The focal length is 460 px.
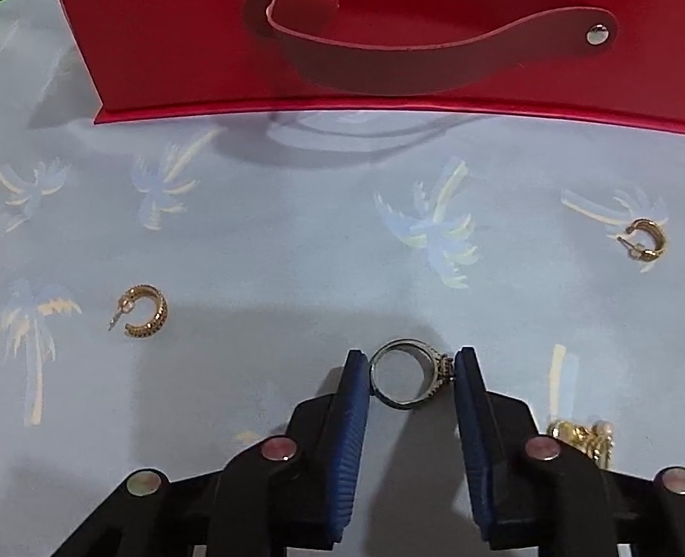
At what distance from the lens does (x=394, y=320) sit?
14.0 centimetres

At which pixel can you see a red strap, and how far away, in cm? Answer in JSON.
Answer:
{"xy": [425, 48], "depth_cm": 12.5}

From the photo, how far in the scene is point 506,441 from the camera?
79 millimetres

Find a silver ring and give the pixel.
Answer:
(410, 376)

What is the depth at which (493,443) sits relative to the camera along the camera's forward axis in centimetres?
7.9

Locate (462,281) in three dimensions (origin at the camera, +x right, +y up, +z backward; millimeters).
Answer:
(39, -1, -146)

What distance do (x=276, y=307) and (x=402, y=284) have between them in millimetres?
41

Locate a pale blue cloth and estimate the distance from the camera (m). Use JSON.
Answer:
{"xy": [262, 222], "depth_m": 0.160}

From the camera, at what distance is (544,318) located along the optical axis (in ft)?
0.451

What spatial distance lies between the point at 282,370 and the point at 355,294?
0.033 meters

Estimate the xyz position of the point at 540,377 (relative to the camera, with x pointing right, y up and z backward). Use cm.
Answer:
(5.9, -3.1, -12.8)

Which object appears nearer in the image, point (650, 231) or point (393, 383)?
point (393, 383)

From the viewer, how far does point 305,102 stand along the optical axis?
0.619 ft

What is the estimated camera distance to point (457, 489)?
4.50 inches

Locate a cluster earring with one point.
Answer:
[584,439]

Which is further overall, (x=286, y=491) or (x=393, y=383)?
(x=393, y=383)

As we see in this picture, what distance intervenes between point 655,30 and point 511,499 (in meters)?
0.189

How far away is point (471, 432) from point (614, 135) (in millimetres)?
168

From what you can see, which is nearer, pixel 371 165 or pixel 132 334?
pixel 132 334

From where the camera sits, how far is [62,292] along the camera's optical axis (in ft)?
0.487

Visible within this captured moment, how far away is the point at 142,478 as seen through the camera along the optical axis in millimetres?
71
